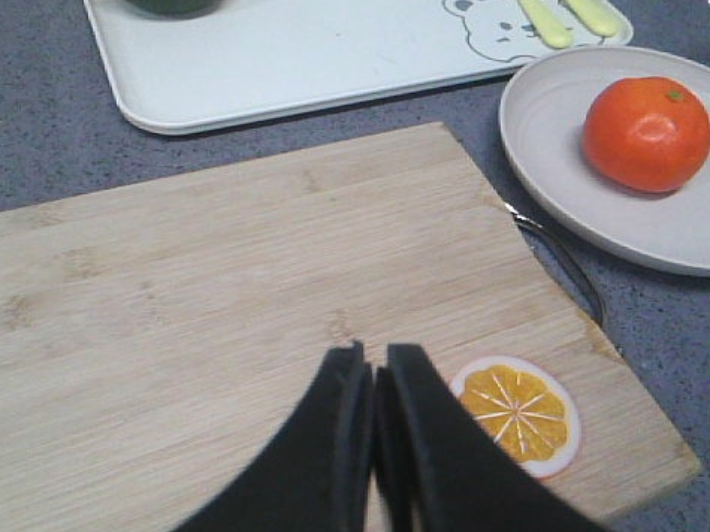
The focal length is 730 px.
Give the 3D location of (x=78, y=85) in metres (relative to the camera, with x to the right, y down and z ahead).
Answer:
(-0.170, -0.111, 0.452)

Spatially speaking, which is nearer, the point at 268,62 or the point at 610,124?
the point at 610,124

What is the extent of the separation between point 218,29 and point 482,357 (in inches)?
11.94

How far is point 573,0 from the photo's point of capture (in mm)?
565

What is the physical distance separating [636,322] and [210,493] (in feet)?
0.756

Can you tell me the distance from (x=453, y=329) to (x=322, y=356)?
0.064m

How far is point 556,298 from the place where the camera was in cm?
36.6

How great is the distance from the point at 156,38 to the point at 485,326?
0.981 ft

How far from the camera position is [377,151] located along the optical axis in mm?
421

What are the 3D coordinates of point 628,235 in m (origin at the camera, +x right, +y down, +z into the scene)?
(0.158, -0.018, 0.420)

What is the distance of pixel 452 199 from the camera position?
1.323ft

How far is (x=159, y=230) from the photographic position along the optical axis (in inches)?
14.40

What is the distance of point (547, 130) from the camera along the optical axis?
47.1cm

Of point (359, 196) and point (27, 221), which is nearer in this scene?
point (27, 221)

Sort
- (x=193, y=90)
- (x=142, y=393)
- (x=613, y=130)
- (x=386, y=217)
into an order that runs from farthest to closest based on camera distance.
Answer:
(x=193, y=90) > (x=613, y=130) > (x=386, y=217) > (x=142, y=393)

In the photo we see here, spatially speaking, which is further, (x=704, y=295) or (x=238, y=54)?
(x=238, y=54)

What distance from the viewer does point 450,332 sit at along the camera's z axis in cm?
34.6

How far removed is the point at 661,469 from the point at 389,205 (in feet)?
0.594

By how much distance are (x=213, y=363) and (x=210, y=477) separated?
5.0cm

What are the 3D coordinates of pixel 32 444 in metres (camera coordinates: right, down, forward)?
(-0.124, 0.068, 0.293)

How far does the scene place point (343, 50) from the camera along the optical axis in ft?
1.643

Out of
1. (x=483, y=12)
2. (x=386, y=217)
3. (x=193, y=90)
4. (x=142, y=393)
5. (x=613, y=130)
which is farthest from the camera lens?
(x=483, y=12)

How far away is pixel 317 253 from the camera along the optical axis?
1.208 feet
